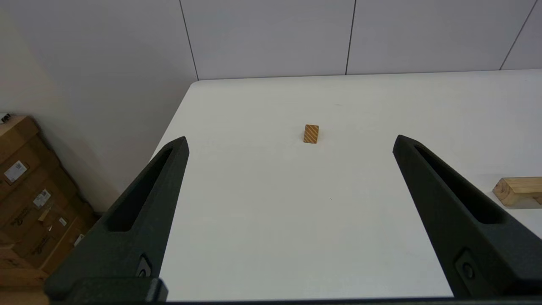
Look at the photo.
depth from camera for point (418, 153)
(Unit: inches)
Approximately 4.2 inches
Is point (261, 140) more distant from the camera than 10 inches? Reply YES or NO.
YES
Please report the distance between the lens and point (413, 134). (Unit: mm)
Approximately 529 millimeters
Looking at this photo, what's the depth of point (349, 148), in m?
Approximately 0.501 meters
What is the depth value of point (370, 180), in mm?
Approximately 440 millimeters
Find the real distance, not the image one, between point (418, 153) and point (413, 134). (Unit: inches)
Approximately 18.7 inches
